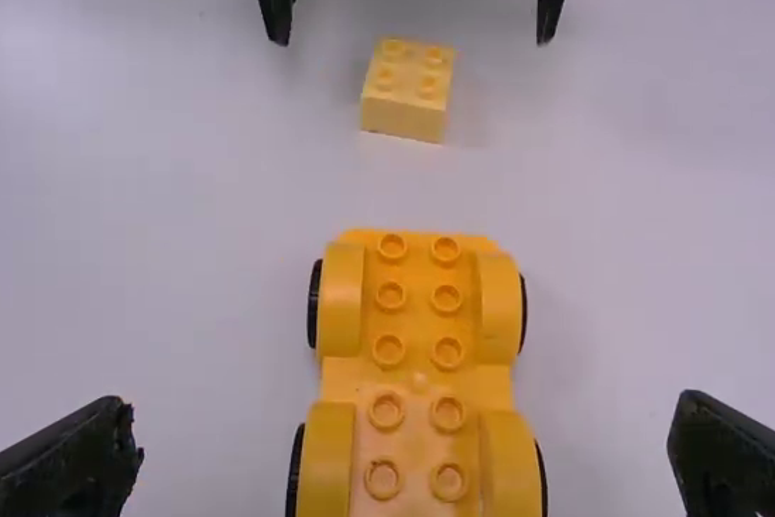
Is my end effector aligned on the pale yellow block @ (411, 75) inside 0.01 m?
No.
Find the distance between the pale yellow block @ (411, 75) and the camera.
0.213 m.
